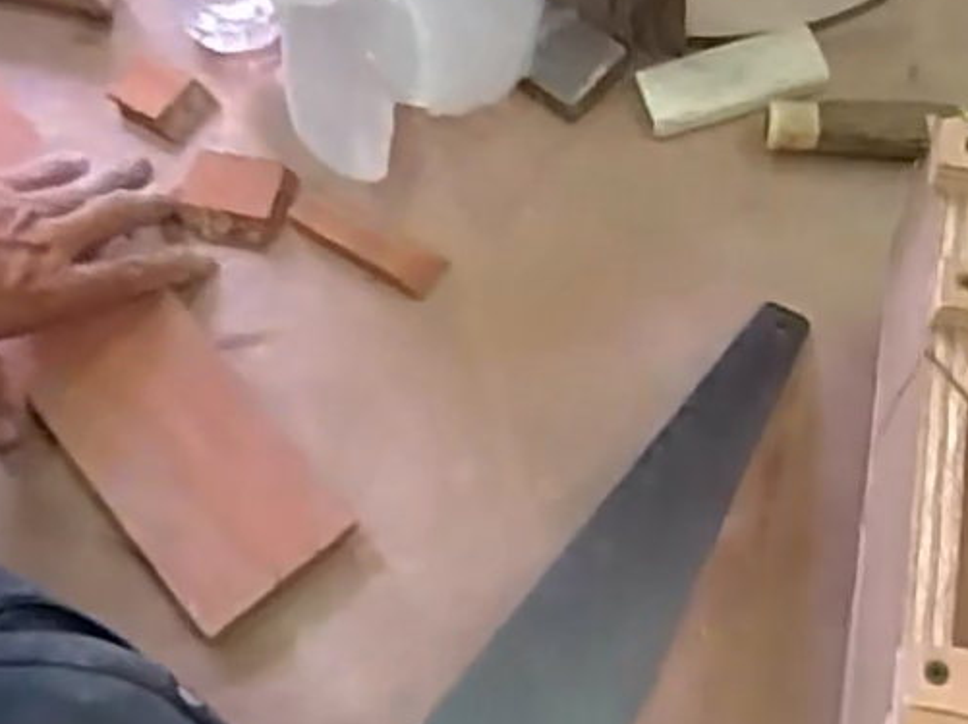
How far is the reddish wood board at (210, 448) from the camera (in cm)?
58.4
